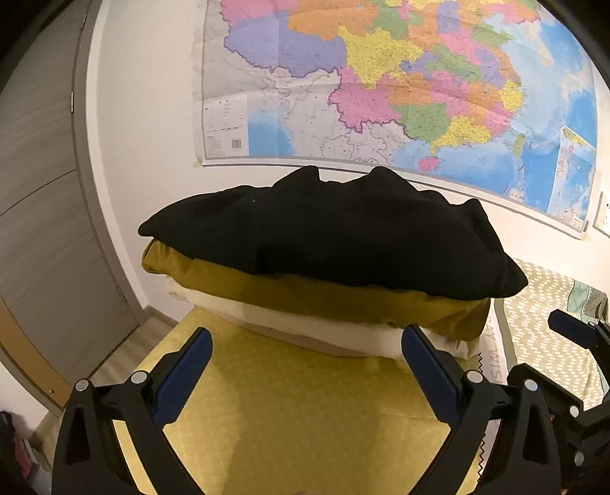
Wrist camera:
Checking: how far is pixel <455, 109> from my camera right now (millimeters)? 264 mm.
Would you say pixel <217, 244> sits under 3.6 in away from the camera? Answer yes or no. no
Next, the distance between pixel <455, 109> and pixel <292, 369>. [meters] Straight line: 0.446 m.
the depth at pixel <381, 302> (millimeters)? It's roughly 185 mm from the lens.
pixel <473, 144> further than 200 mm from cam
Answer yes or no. yes
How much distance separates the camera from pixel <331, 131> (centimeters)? The depth is 36.9 cm.
